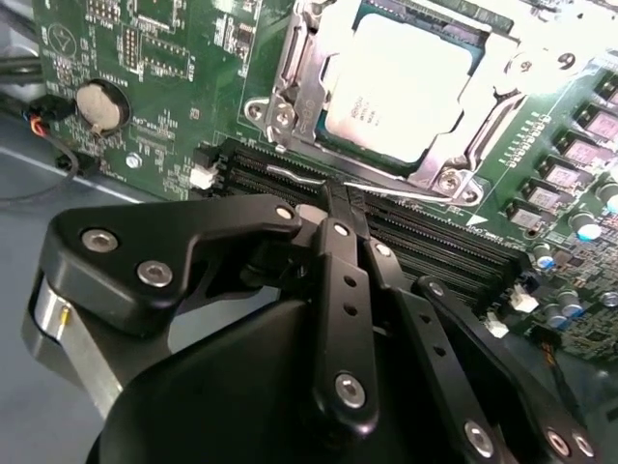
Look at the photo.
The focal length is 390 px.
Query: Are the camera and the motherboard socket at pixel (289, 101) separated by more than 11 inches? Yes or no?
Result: No
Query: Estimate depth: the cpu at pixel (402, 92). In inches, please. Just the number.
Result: 5.2
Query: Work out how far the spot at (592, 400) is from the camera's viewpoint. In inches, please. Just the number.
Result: 6.9
